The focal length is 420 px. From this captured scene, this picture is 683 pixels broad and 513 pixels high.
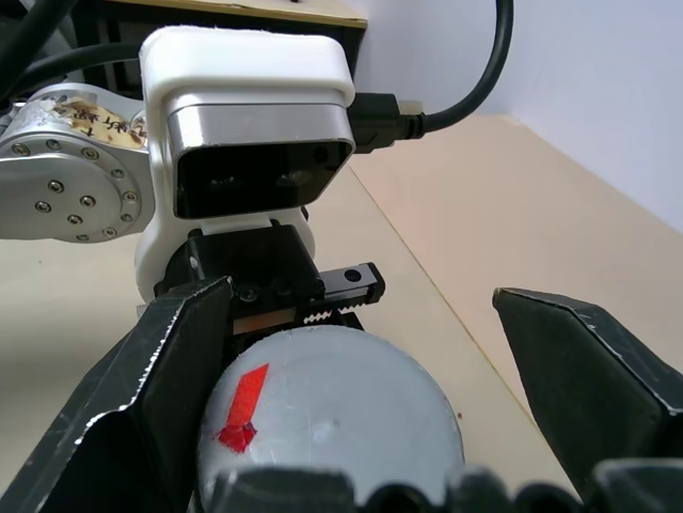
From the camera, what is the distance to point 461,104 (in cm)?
13.5

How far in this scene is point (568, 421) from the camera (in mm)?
74

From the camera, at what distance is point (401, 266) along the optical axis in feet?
1.29

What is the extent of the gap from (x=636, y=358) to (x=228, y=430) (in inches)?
2.56

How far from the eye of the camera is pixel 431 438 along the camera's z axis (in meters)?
0.07

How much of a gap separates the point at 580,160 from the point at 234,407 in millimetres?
691

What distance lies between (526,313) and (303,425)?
51 millimetres

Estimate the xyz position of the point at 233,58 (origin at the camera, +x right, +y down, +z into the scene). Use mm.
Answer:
(-22, -42, 89)

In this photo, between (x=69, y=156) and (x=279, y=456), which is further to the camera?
(x=69, y=156)

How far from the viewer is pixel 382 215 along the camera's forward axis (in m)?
0.46

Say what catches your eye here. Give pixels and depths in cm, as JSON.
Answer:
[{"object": "lid", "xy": [330, 406], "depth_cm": 7.3}]

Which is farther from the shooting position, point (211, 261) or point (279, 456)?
point (211, 261)

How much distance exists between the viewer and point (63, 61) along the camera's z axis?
0.400ft

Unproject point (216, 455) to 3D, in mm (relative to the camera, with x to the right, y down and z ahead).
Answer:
(-19, 32, 66)

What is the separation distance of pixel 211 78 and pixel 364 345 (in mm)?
62

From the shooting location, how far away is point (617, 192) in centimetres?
62.8

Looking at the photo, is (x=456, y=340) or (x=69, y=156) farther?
(x=456, y=340)

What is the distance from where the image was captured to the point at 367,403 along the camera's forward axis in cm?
7.5
